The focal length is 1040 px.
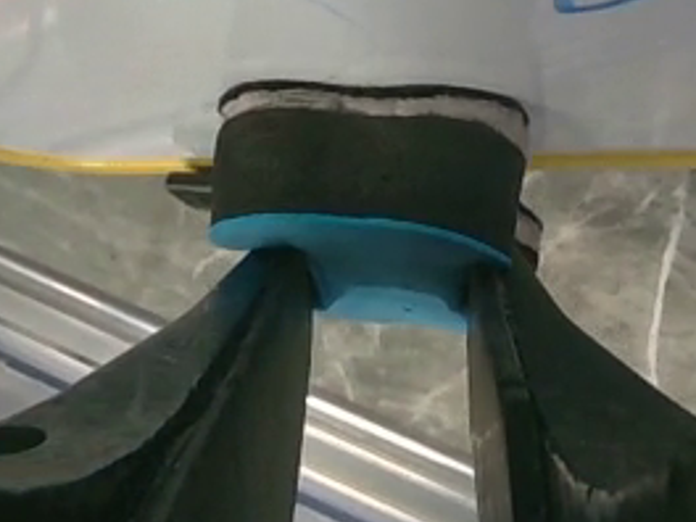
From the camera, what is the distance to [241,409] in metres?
0.09

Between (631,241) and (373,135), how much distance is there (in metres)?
0.10

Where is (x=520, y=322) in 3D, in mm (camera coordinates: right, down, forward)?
(17, 6, 104)

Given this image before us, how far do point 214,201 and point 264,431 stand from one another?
0.127ft

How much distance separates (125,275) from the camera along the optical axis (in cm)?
31.7

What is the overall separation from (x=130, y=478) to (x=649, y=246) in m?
0.16

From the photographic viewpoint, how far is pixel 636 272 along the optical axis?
211 millimetres

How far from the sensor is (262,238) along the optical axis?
5.18 inches

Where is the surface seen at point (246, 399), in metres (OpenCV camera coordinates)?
(-0.009, 0.012, 0.095)

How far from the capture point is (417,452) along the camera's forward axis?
1.016 ft

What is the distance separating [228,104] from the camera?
0.13 meters

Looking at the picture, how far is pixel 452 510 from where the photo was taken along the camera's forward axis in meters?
0.33

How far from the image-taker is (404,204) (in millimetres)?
121

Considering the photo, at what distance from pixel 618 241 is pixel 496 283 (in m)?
0.10

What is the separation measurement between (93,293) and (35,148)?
7.25 inches

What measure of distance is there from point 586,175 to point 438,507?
0.16 meters

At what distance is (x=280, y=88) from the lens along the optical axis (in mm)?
129

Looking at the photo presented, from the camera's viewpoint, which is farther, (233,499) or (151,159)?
(151,159)

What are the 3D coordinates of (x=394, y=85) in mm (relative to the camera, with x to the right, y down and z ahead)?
(6, -22, 125)
